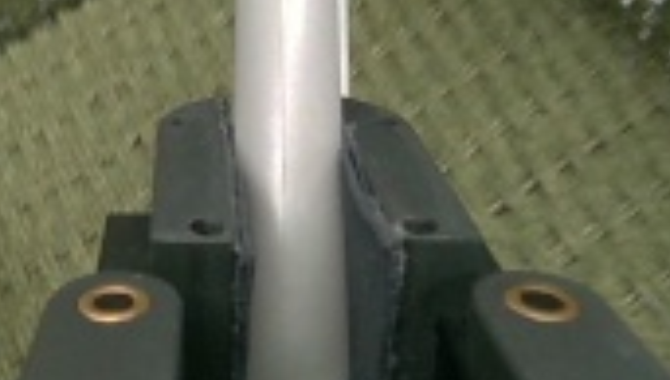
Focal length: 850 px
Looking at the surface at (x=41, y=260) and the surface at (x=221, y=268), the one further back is the surface at (x=41, y=260).
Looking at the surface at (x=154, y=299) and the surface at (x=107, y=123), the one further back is the surface at (x=107, y=123).
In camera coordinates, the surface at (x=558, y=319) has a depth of 3 inches.
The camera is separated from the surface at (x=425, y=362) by 3 inches.
